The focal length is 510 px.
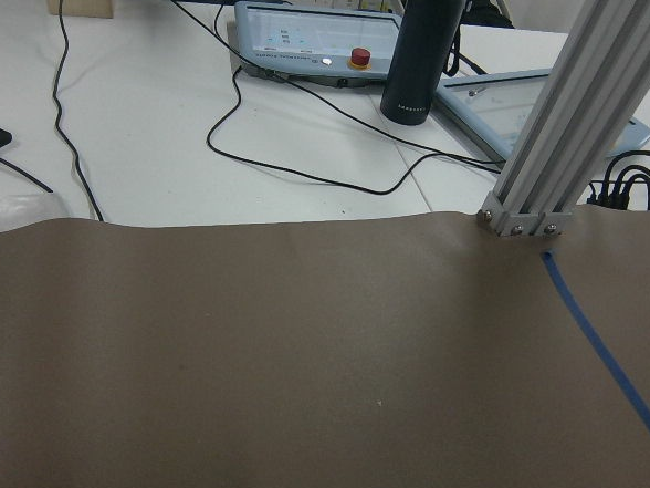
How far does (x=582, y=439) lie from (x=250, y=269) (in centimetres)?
23.4

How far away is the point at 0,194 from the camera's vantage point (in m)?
0.520

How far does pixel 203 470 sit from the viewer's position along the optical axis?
257 millimetres

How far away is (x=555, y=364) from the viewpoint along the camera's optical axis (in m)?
0.337

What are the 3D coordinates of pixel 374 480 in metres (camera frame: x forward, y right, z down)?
(0.266, 0.026, 0.123)

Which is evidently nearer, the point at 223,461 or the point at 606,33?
the point at 223,461

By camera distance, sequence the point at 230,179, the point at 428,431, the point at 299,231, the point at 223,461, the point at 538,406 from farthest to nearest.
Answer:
the point at 230,179 → the point at 299,231 → the point at 538,406 → the point at 428,431 → the point at 223,461

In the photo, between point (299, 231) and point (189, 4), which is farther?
point (189, 4)

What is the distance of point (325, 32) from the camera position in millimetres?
843

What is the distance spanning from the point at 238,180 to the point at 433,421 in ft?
1.250

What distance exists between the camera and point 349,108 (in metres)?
0.744

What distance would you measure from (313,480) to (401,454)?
5.1cm

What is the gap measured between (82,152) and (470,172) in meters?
0.473

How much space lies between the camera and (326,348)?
319 millimetres

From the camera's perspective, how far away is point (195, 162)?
1.986 ft

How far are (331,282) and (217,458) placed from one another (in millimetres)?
140

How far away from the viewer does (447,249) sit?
39.9 cm

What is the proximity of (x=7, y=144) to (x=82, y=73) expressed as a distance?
176 millimetres

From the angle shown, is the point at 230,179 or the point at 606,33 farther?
the point at 230,179

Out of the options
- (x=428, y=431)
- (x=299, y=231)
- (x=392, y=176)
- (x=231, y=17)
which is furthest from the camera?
(x=231, y=17)

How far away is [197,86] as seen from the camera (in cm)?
72.4

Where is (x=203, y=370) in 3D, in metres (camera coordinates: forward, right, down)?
(0.296, -0.070, 0.073)

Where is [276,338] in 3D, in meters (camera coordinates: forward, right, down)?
(0.319, -0.030, 0.058)
